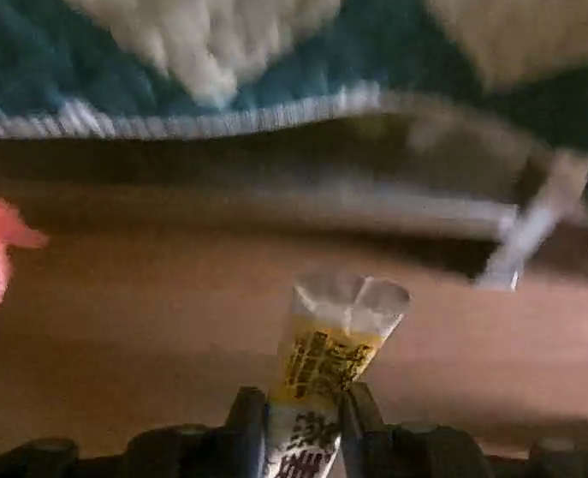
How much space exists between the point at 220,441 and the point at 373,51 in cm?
21.2

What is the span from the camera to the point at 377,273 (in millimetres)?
497

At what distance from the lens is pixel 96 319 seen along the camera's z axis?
0.473 metres

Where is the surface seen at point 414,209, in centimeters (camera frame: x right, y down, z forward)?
(7.8, -1.9, 40.6)

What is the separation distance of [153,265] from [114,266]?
0.105 feet

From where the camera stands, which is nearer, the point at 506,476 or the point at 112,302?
the point at 506,476

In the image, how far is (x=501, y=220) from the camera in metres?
0.410

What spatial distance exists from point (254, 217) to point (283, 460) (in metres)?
0.306

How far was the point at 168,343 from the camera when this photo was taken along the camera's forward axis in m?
0.467

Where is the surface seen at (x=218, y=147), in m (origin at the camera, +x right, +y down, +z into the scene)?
(-0.049, -0.059, 0.407)

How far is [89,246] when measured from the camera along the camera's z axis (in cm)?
49.9

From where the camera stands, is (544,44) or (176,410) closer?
(544,44)

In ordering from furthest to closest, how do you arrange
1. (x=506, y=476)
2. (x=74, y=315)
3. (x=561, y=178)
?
(x=74, y=315) > (x=561, y=178) > (x=506, y=476)

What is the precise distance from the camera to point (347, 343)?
12.3cm

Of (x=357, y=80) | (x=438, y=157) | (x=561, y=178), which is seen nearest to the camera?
(x=357, y=80)

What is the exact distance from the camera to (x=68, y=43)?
0.818 feet

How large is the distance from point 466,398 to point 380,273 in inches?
4.66

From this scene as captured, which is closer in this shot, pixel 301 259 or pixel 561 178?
pixel 561 178

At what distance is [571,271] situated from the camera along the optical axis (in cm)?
50.0

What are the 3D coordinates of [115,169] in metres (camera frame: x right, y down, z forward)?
(-0.116, -0.046, 0.402)

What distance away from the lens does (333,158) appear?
410mm

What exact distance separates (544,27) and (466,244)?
27.5cm

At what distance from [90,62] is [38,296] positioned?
0.898ft
